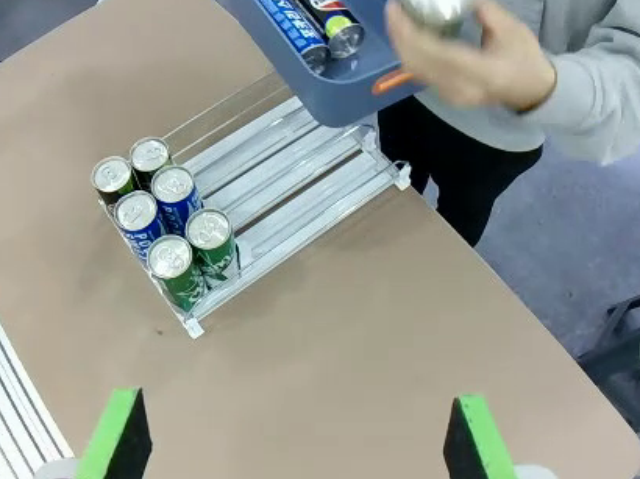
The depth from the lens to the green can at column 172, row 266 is 61 cm.
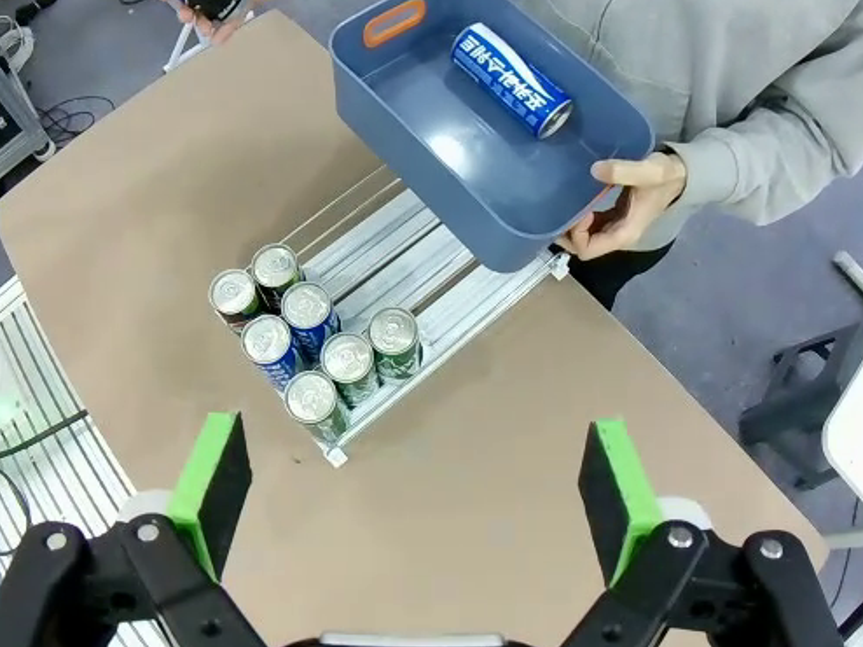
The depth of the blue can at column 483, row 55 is 61 cm.
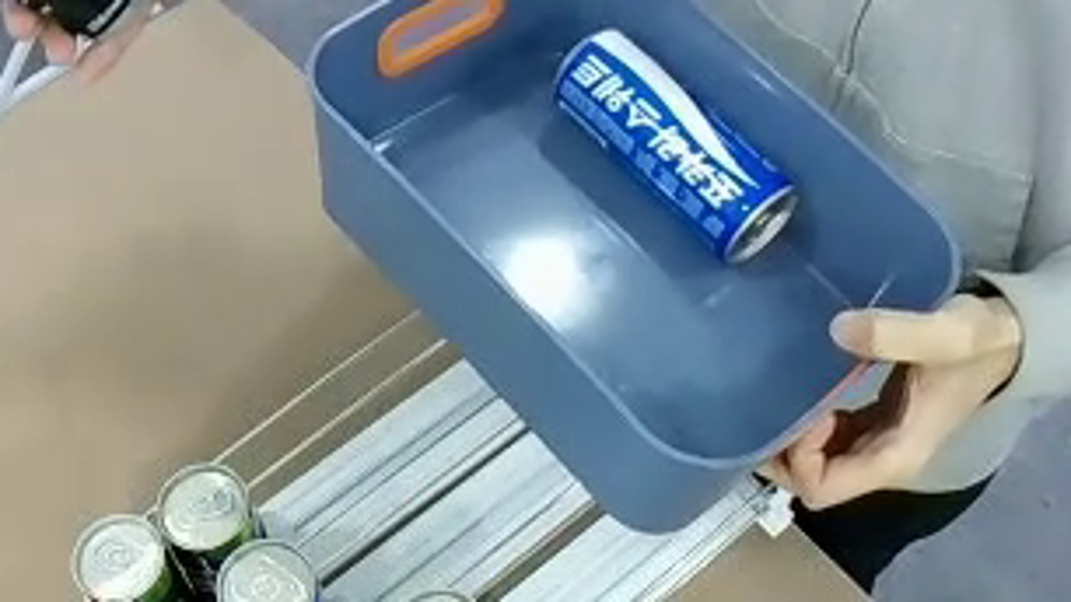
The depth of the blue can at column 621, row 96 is 61 cm.
